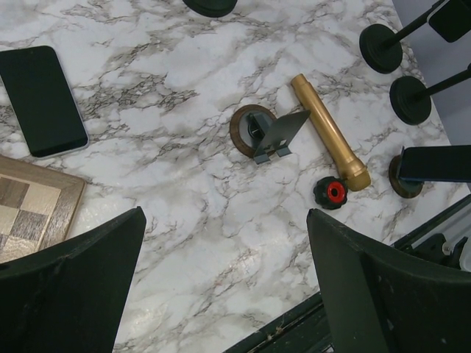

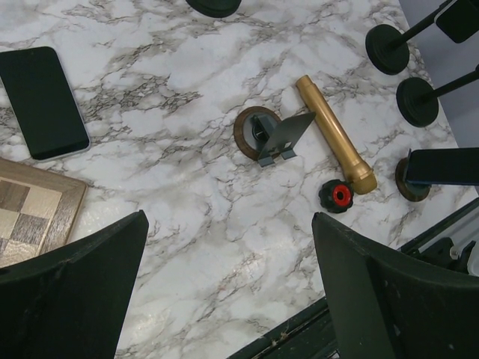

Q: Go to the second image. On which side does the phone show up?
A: left
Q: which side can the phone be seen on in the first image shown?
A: left
